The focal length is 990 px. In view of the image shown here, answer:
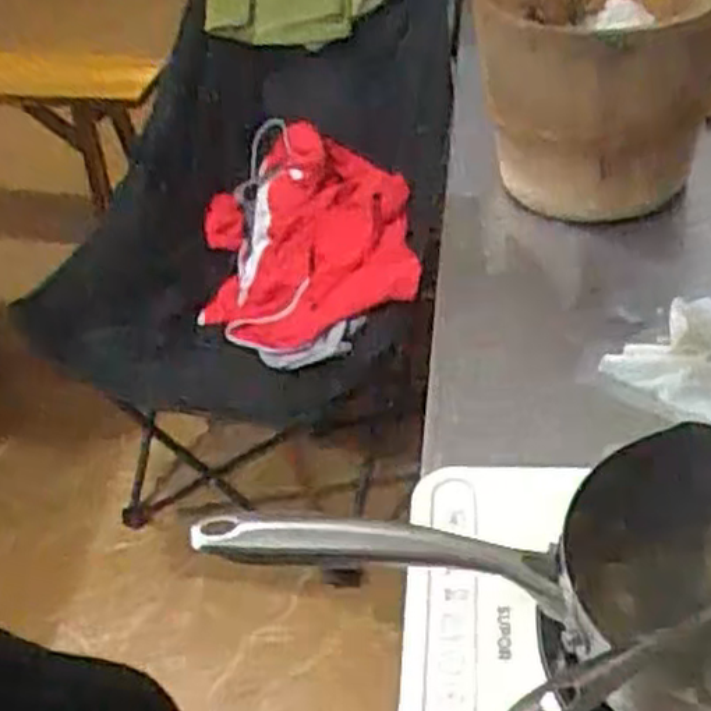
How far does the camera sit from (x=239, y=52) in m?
1.633

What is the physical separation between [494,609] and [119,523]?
3.723 ft

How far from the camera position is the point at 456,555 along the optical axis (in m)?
0.494

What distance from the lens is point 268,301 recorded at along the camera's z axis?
149.1cm

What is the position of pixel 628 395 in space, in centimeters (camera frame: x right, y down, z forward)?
(20.5, 3.0, 74.3)

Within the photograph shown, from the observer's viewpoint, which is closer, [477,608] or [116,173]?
[477,608]

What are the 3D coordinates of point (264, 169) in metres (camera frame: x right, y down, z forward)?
(-0.152, -0.309, 1.646)

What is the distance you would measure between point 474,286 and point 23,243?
147.5cm

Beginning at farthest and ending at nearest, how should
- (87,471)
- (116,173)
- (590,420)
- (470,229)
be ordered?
(116,173), (87,471), (470,229), (590,420)

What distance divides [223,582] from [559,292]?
844mm

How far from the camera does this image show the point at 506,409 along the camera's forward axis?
72.5cm

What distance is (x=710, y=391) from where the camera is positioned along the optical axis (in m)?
0.738

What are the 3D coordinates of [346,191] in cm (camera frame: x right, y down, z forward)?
(-1.3, -24.2, 146.3)

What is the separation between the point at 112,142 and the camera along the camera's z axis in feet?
6.405

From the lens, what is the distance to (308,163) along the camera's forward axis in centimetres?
158.6

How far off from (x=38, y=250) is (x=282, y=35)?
2.506 ft

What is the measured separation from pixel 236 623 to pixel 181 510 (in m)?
0.194

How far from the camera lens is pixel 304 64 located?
5.256ft

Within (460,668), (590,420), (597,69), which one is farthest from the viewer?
(597,69)

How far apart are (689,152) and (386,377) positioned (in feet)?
1.732

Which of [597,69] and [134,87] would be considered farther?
[134,87]

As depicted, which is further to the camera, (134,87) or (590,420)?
(134,87)

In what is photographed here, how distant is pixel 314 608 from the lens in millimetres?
1445
